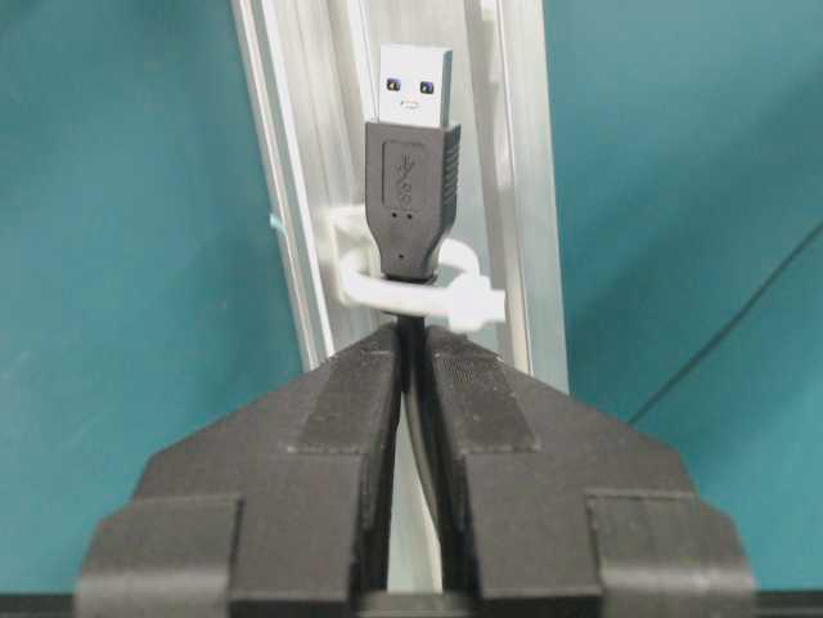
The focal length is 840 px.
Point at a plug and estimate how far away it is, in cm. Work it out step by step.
Location: (413, 144)
Opposite edges: (412, 45), (412, 280)
Size in the image = 280 - 45 = 235 px
Physical size ≈ 4.1 cm
Depth = focal length × physical size / size in the image = 840 × 4.1 / 235 = 14.7 cm
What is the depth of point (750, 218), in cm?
24.6
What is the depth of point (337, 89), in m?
0.158
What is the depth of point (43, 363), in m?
0.184
